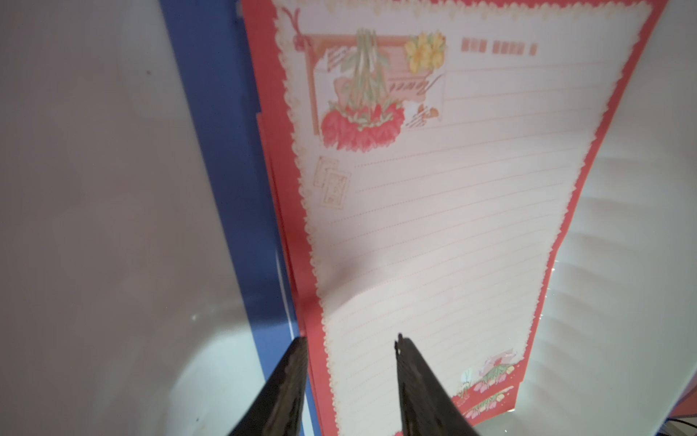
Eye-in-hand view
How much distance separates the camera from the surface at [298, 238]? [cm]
9.5 cm
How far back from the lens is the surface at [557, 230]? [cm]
15.6 cm
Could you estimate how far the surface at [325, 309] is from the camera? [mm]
112 mm
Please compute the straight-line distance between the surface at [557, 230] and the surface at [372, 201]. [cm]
13.6 cm
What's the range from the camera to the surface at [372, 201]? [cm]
10.2 cm
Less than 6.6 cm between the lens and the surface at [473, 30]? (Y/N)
N
